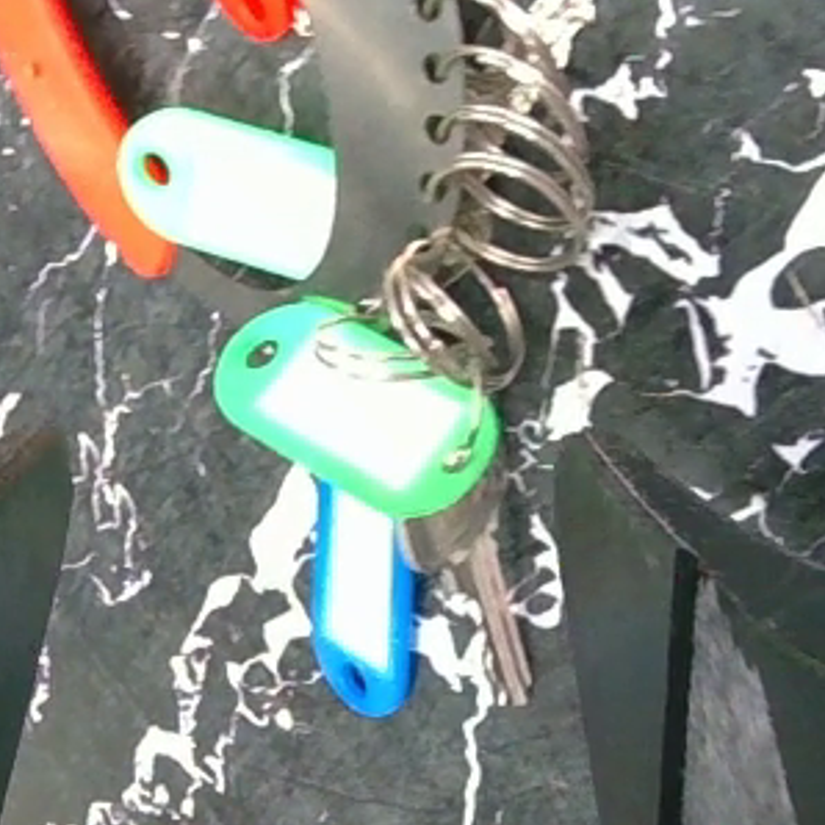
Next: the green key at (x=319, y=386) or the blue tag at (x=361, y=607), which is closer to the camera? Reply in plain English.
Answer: I'd say the green key.
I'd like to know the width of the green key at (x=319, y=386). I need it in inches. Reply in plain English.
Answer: I'd put it at 0.8 inches.
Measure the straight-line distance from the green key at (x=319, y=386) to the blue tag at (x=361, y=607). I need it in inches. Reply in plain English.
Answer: Close to 2.1 inches.
